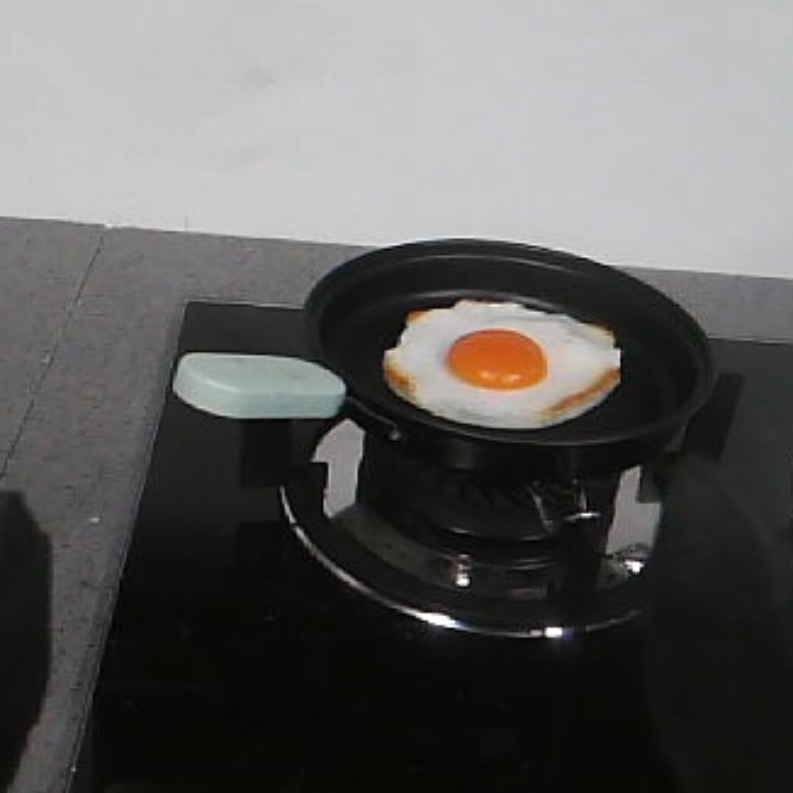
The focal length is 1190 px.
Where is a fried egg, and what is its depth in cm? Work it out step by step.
Location: (492, 366)
Edges: (386, 357), (619, 372)
Span in the image = √((619 − 386)² + (372 − 357)²) = 233 px
Physical span ≈ 9.6 cm
Distance from the camera = focal length × physical span ÷ span in the image = 1190 × 9.6 ÷ 233 = 49.0 cm
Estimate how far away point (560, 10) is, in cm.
69.4
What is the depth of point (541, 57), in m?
0.707
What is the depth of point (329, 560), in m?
0.467
